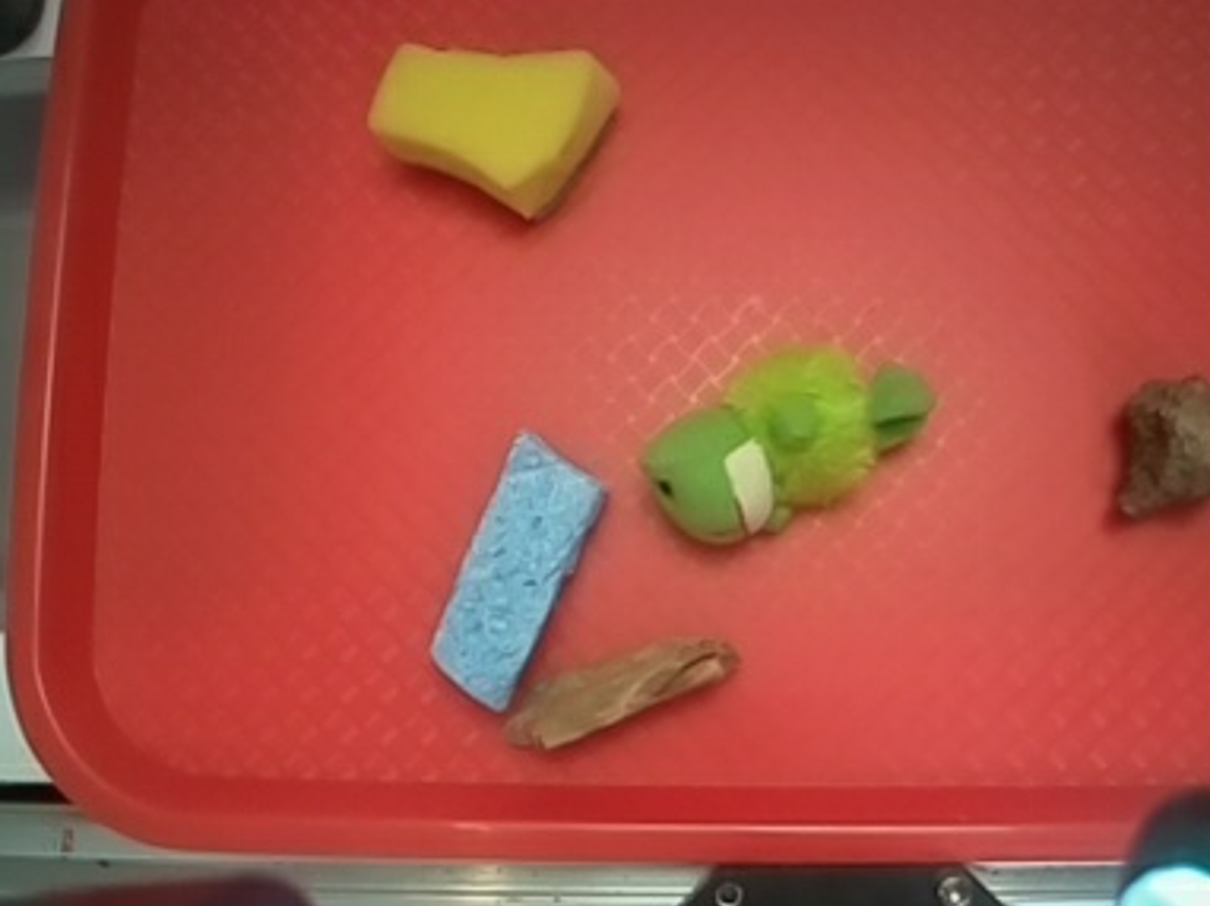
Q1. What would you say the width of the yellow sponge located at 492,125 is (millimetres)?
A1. 36 millimetres

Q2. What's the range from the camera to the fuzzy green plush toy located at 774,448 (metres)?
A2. 0.257 metres

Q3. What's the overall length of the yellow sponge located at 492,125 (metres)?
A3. 0.058 metres

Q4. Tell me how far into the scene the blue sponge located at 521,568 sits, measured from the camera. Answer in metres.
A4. 0.267 metres

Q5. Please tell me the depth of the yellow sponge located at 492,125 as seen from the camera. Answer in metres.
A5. 0.267 metres

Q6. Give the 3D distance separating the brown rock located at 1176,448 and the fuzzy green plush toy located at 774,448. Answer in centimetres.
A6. 10.7 centimetres

